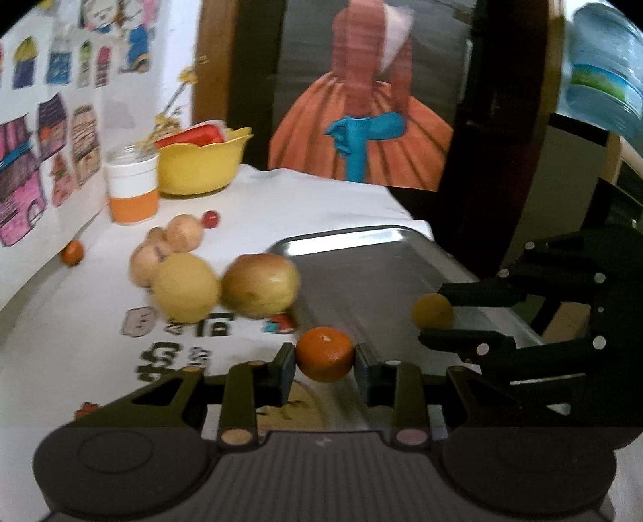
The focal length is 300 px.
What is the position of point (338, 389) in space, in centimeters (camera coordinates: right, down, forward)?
(1.0, 7.5, 19.2)

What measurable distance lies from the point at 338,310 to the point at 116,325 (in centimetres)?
20.0

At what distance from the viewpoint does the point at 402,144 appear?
0.86m

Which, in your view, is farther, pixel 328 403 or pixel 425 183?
pixel 425 183

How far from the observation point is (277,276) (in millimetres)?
225

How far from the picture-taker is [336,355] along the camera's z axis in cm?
15.1

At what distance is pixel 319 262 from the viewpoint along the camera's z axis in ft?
1.08

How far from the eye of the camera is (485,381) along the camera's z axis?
0.288 feet

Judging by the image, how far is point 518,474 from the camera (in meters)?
0.04

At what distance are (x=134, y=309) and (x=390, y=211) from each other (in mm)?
421

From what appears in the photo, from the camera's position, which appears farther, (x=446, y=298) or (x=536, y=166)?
(x=536, y=166)

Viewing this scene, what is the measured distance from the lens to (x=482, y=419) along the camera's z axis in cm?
6.0

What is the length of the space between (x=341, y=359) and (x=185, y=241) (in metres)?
0.24

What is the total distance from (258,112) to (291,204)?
0.45 metres

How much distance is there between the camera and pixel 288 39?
0.61m

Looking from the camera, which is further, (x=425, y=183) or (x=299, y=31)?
(x=425, y=183)

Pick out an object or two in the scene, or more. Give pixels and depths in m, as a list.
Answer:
- table (302,192): 0.523 m
- steel tray (361,273): 0.317 m
- small orange (324,353): 0.151 m

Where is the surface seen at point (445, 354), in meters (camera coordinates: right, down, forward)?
(0.101, 0.063, 0.229)
